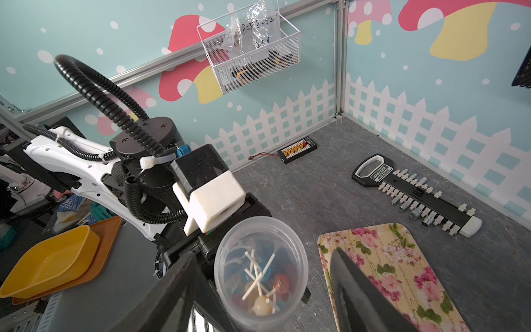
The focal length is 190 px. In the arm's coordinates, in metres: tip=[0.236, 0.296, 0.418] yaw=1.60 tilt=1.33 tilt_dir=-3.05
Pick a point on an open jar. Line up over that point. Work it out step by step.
Open jar: pixel (299, 259)
Going straight down, the gripper lands at: (271, 284)
Offset right in the picture ≈ 0.018 m
Offset up in the picture ≈ 0.011 m
Picture right, in the arm's axes = (cos(yaw), sin(yaw)) = (cos(1.60), sin(1.60)) = (-0.029, 1.000)
Picture up, in the arm's axes = (-sin(yaw), cos(yaw)) = (-1.000, -0.029)
Move = offset right × picture right + offset up × picture up = 0.018 × (-0.029, 1.000) + 0.011 × (-1.000, -0.029) = (-0.012, 0.018) m
Target = tip + move = (0.236, 0.296) + (-0.012, 0.018) = (0.224, 0.314) m
Distance to move = √((-0.012)² + 0.018²) = 0.022 m
Lined up to begin with (within 0.02 m)? 0.022 ≥ 0.02, so no
